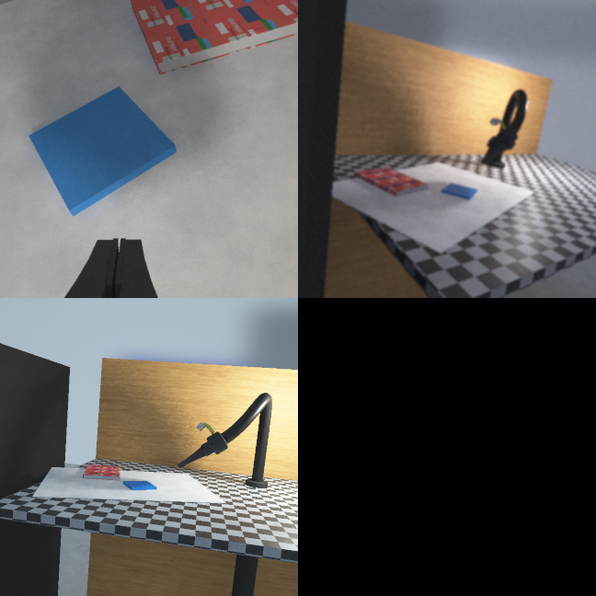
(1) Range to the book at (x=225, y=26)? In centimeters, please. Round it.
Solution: 35 cm.
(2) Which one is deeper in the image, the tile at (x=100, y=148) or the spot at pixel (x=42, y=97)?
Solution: The spot at pixel (x=42, y=97).
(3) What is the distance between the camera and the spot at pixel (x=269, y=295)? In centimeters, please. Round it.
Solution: 20 cm.
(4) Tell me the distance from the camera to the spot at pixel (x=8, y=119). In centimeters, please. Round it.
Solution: 34 cm.
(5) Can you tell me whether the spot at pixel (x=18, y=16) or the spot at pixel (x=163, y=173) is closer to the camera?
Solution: The spot at pixel (x=163, y=173).
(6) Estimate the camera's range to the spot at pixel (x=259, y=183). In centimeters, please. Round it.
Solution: 25 cm.
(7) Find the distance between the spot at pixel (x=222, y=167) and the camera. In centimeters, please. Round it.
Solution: 26 cm.
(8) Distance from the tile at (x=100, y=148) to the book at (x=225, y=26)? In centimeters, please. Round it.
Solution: 18 cm.
